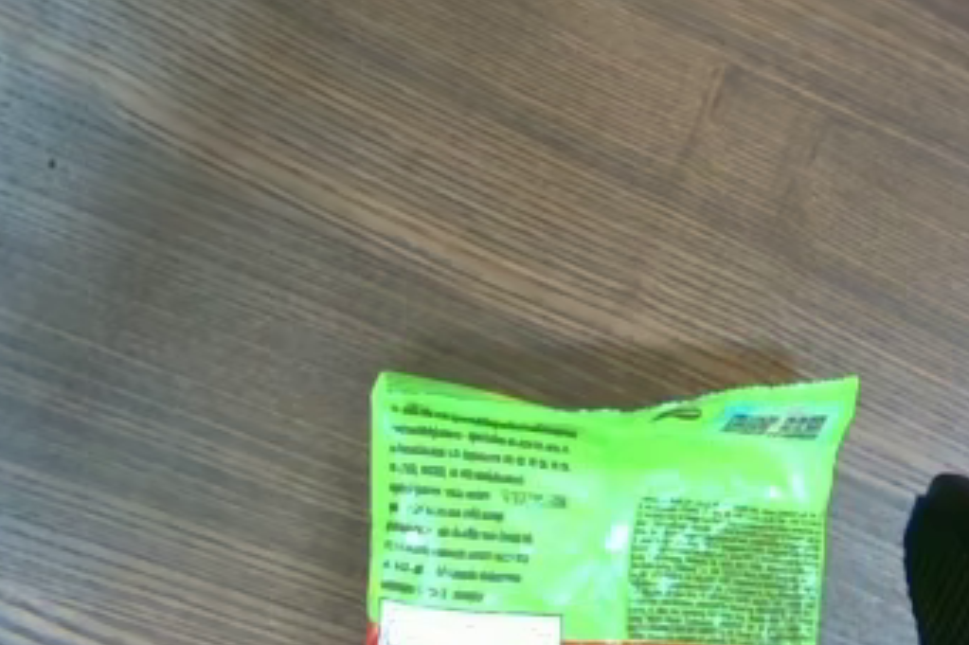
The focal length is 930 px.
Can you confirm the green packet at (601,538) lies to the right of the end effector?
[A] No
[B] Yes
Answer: [B]
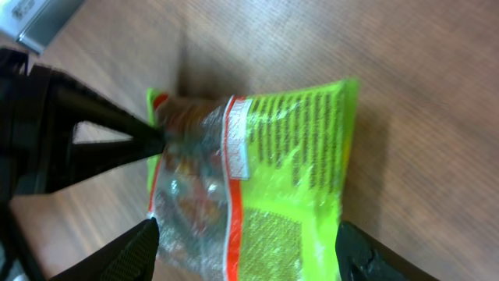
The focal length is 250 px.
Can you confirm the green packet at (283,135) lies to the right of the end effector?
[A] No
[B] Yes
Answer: [B]
